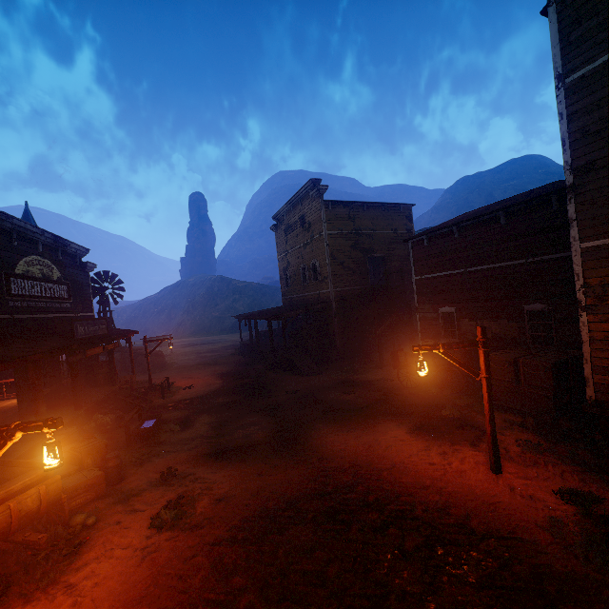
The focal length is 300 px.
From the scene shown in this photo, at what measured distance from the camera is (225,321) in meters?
61.7

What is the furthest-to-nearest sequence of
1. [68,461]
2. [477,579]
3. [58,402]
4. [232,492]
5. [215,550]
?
[58,402]
[68,461]
[232,492]
[215,550]
[477,579]

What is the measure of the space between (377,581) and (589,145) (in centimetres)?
1006

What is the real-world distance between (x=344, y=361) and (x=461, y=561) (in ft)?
53.2

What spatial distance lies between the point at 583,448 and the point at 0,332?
1844cm

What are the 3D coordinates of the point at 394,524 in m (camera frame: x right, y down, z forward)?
(1.71, 4.20, 5.80)

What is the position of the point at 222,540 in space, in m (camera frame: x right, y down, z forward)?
(-1.59, 4.56, 5.89)

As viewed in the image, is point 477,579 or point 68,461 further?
point 68,461

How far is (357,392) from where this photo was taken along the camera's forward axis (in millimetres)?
13938

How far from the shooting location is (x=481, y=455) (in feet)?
25.6

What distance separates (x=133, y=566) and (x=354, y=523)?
4.10 meters

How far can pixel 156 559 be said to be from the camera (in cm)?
558

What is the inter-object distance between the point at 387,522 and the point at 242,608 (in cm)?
289

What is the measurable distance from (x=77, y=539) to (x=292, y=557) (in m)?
4.67

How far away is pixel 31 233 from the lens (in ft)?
43.2

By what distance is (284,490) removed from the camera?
23.7ft

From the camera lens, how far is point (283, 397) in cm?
1448

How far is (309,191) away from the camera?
21.5 meters

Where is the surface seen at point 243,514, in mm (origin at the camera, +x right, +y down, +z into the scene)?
(-1320, 4514, 6551)

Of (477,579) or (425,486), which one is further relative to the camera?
(425,486)

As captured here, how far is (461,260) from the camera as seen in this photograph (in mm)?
13773

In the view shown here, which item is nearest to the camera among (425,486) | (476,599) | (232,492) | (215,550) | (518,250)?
(476,599)

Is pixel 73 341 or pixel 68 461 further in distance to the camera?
pixel 73 341
